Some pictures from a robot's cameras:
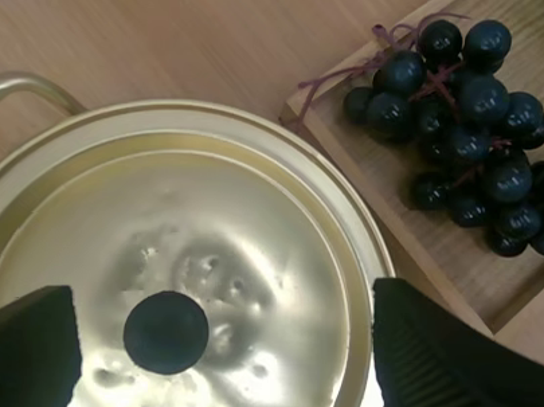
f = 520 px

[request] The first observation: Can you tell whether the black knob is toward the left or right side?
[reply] left
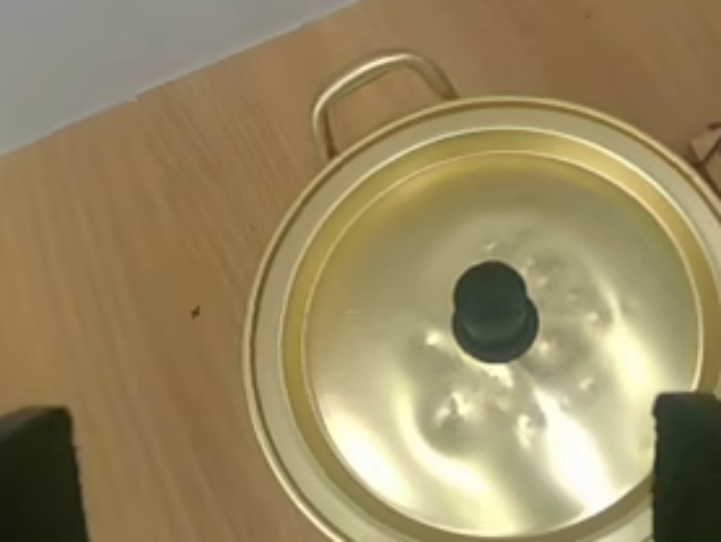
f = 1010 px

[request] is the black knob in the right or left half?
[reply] right
